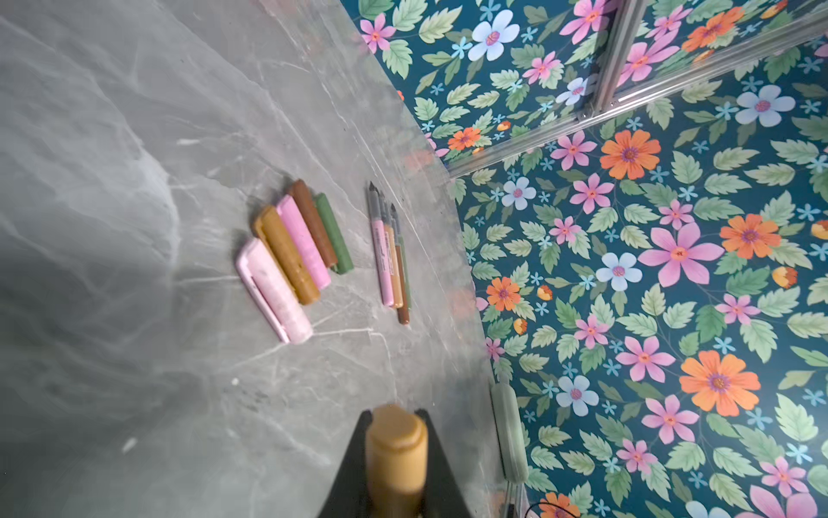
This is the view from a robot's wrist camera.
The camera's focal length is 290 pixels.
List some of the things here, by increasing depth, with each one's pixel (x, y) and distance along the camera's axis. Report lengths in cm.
pink pen cap: [268, 287], 15.0 cm
brown pen cap: [268, 226], 16.0 cm
pink pen cap: [287, 209], 17.5 cm
brown pen cap: [301, 193], 19.1 cm
green pen cap: [344, 264], 21.7 cm
pink pen: [377, 226], 29.2 cm
brown green pen: [403, 311], 30.5 cm

